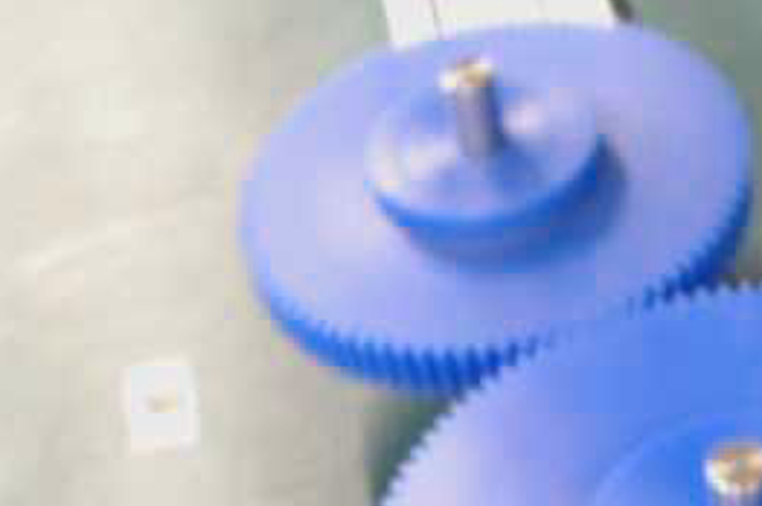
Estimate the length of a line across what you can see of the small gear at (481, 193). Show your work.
Real size ~ 12.2 cm
Edges: (259, 291), (728, 85)
Size in the image = sqrt((728 - 259)**2 + (291 - 85)**2) = 512 px
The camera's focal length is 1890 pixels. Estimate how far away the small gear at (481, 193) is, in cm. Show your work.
Depth = focal length * real size / size in the image = 1890 * 12.2 / 512 = 45.0 cm
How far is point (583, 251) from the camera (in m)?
0.422
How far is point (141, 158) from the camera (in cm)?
56.5
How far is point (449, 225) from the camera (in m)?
0.425
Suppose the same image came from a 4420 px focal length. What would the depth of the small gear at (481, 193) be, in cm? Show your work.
Depth = focal length * real size / size in the image = 4420 * 12.2 / 512 = 105.3 cm
